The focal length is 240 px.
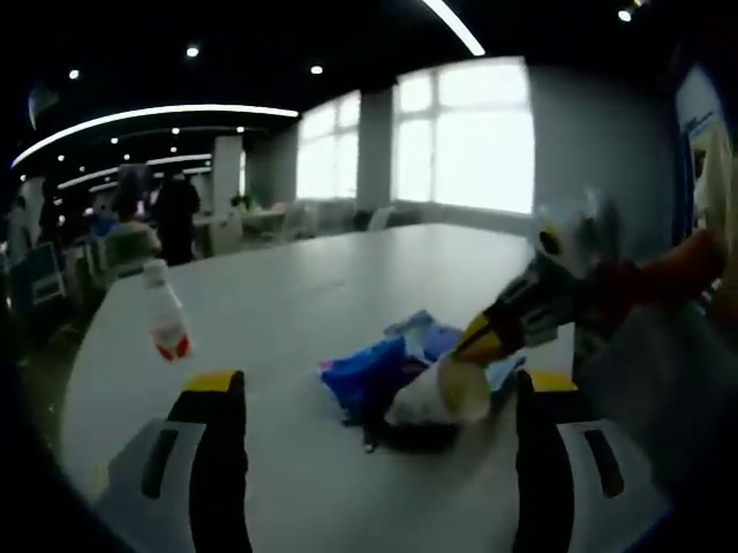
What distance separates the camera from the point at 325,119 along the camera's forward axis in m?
3.570

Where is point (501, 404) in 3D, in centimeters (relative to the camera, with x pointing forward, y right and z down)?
(24.4, 15.2, 16.8)

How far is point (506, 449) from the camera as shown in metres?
0.178

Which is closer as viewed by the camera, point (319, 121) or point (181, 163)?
point (319, 121)

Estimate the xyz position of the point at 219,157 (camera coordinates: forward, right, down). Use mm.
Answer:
(4225, -3590, -2537)

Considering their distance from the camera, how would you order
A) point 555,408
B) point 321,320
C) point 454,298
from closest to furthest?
point 555,408
point 321,320
point 454,298

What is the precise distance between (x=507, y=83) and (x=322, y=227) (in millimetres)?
2543

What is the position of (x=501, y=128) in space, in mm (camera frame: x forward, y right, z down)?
(1928, 1218, -1414)

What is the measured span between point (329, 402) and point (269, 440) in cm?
9.0

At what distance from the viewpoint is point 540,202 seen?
6.041ft

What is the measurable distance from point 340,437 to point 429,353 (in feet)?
0.591

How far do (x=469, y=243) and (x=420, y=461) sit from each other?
1224 millimetres

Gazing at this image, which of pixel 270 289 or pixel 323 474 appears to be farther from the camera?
pixel 270 289

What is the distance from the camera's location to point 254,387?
26.4cm

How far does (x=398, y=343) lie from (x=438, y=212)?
2529 mm

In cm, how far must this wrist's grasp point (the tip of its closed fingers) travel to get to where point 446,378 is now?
10.3

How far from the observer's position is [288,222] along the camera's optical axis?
2.582 m

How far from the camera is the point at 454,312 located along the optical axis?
49.7 centimetres

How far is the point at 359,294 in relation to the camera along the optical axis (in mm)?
582

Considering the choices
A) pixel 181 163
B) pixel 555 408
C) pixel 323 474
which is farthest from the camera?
pixel 181 163

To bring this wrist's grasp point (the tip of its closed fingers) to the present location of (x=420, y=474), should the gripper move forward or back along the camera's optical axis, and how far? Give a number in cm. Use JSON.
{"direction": "forward", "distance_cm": 4.2}

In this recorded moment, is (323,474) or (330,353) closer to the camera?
(323,474)

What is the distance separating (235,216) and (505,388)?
10.978 feet

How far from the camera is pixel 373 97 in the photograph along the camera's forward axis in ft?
9.237

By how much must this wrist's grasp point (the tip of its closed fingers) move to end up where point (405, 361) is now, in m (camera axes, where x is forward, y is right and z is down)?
(0.186, 0.038, 0.071)

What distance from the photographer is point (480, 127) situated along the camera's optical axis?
2075mm

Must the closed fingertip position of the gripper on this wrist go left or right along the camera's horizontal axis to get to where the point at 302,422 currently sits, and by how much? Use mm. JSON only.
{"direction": "left", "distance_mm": 82}
